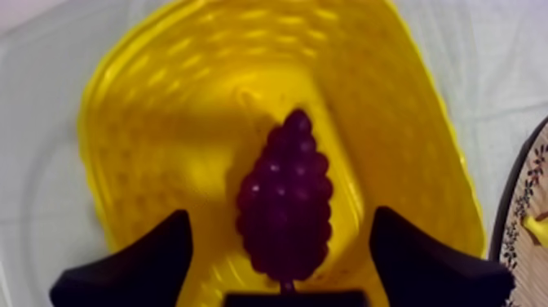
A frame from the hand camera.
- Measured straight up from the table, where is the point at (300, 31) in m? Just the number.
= 0.051
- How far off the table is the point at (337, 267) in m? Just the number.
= 0.000
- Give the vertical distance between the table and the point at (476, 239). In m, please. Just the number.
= 0.113
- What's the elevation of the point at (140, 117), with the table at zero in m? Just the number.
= 0.058
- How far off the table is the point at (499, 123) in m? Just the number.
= 0.000
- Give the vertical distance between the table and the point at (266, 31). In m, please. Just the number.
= 0.053
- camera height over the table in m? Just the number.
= 0.259
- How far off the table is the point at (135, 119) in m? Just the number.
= 0.063
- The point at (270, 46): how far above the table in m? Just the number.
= 0.033
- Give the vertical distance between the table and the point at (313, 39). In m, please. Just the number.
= 0.044
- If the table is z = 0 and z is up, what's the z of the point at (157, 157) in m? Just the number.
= 0.040
